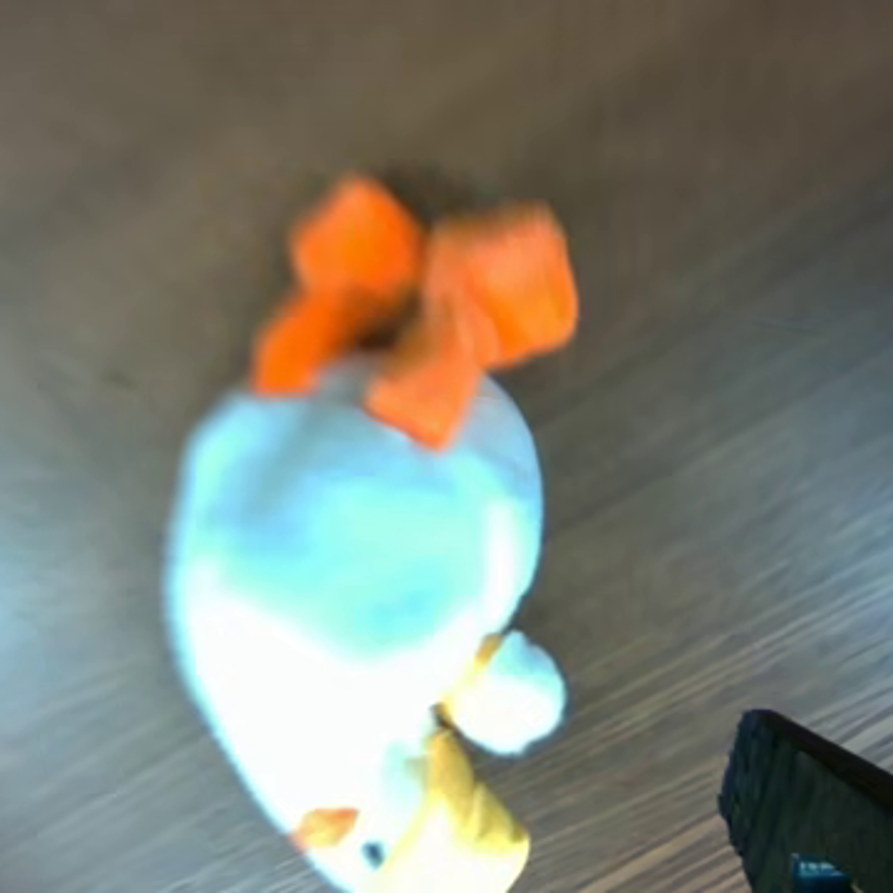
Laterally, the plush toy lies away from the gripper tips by 0.2 cm right.
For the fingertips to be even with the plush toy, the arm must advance 6.8 cm.
